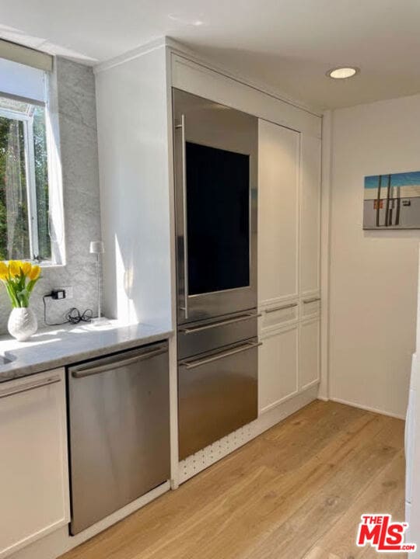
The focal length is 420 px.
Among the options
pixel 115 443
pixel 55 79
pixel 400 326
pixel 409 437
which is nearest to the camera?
pixel 409 437

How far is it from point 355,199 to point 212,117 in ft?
4.96

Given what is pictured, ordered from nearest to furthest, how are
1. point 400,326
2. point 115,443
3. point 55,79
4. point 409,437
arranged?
point 409,437
point 115,443
point 55,79
point 400,326

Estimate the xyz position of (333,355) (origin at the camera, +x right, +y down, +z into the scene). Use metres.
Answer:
(1.06, 0.66, 3.62)

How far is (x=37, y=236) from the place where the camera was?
8.32 feet

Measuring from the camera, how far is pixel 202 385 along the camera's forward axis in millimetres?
2525

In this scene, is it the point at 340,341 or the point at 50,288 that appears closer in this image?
the point at 50,288

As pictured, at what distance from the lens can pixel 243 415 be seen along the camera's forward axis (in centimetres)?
282

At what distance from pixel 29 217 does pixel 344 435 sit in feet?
8.48

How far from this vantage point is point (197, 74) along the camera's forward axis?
236 cm

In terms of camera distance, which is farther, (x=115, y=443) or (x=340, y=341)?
(x=340, y=341)

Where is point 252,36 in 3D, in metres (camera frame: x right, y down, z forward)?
(0.22, -1.25, 2.17)

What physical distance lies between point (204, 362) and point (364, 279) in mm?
1636

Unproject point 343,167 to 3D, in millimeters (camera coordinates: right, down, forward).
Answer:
(1086, -915, 3430)

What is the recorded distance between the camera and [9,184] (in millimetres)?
2400

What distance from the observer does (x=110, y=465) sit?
2.06 meters

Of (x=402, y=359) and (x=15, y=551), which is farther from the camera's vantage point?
(x=402, y=359)

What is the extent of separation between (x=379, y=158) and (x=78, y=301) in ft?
8.09

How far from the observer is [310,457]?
274cm

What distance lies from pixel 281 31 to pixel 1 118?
1589 millimetres

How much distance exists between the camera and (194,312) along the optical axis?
244 cm

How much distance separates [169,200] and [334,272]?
6.06ft

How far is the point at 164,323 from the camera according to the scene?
2.35 metres
